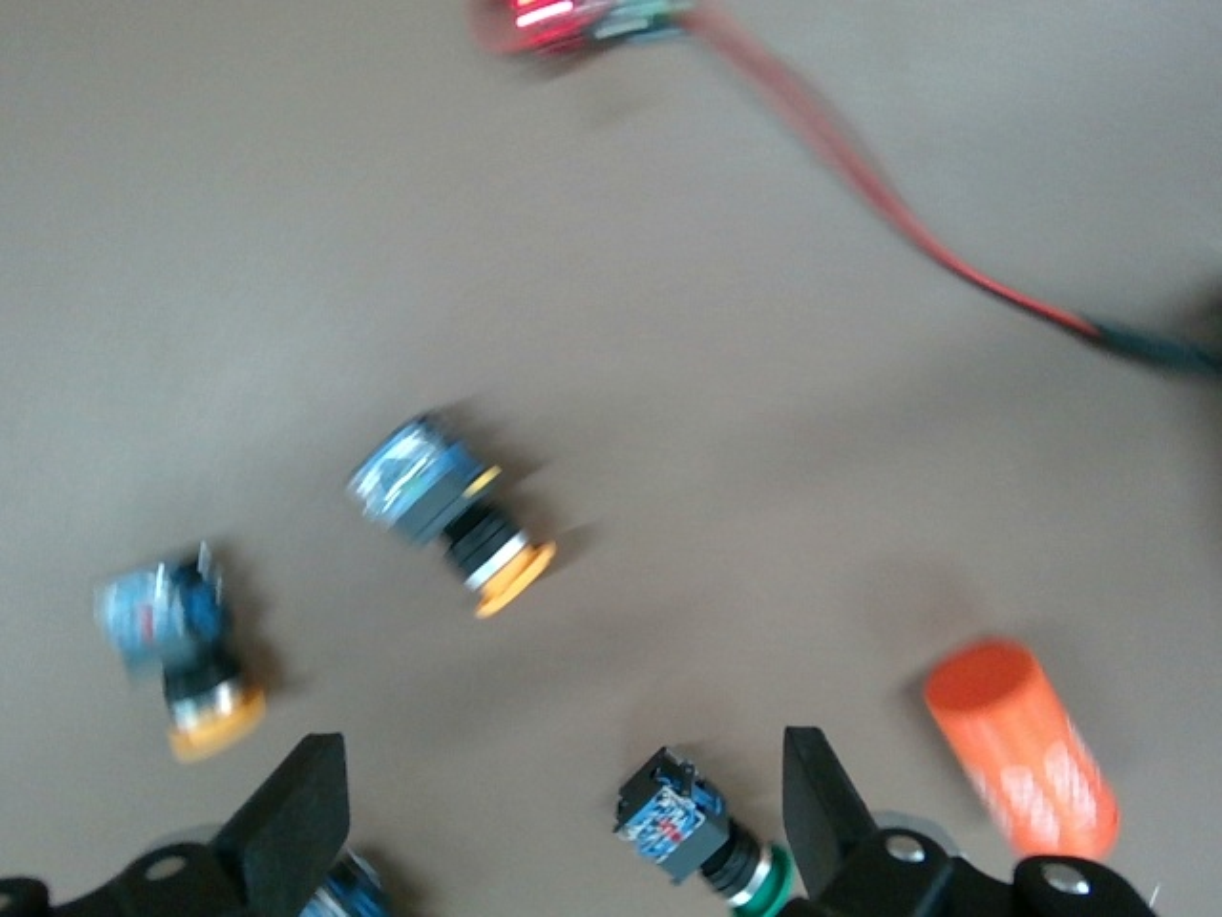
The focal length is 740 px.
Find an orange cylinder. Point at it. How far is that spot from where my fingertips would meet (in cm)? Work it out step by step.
Where the fingertips would meet: at (570, 746), depth ≈ 16.4 cm
Orange cylinder: at (995, 705), depth ≈ 28.3 cm
Ahead = object depth - fingertip depth = 28.3 - 16.4 = 11.9 cm
Right of the fingertips ≈ 15.6 cm
Down from the fingertips ≈ 3.0 cm
Total distance = √(ahead² + right² + down²) = √(11.9² + 15.6² + 3.0²) = 19.8 cm
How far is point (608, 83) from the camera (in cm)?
26.4
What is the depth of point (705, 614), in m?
0.318
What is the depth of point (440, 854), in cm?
35.6
